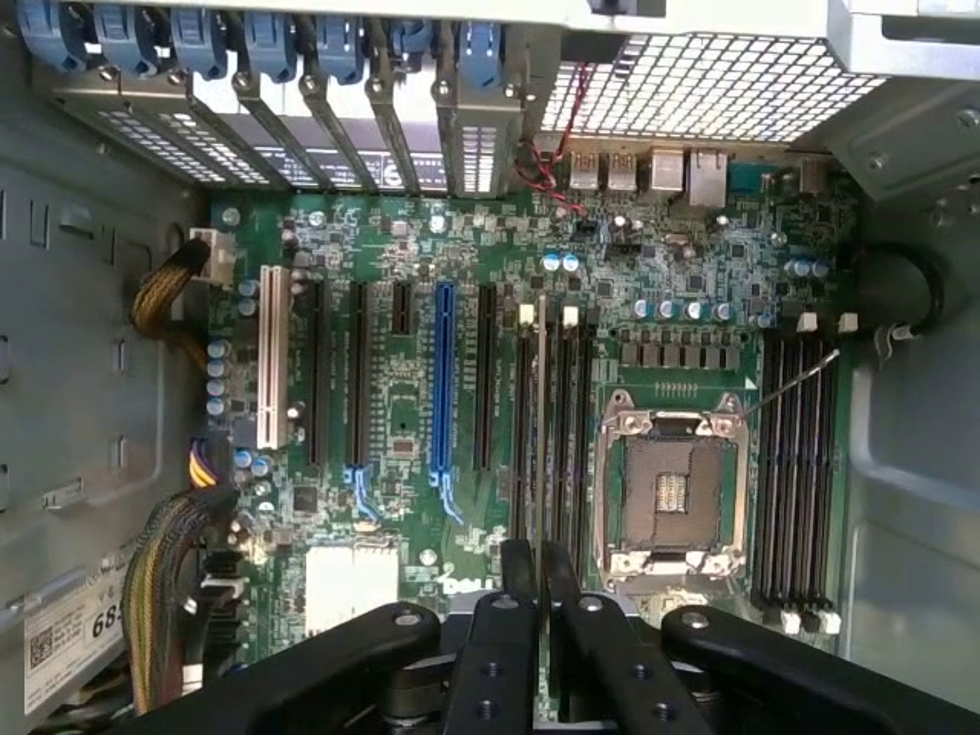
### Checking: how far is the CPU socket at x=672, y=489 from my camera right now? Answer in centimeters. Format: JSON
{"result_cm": 30.1}

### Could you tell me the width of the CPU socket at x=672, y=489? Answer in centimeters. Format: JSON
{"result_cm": 7.7}

